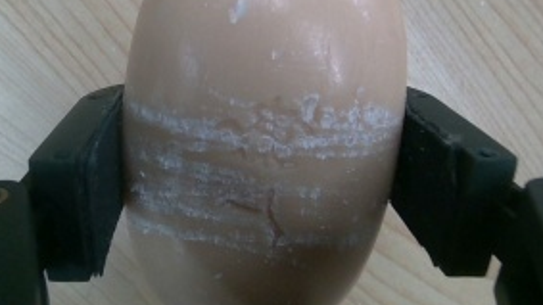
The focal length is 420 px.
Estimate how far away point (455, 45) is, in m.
0.151
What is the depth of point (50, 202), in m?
0.069
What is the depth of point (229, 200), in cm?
7.8
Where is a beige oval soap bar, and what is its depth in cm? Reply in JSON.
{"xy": [265, 77], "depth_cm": 7.2}
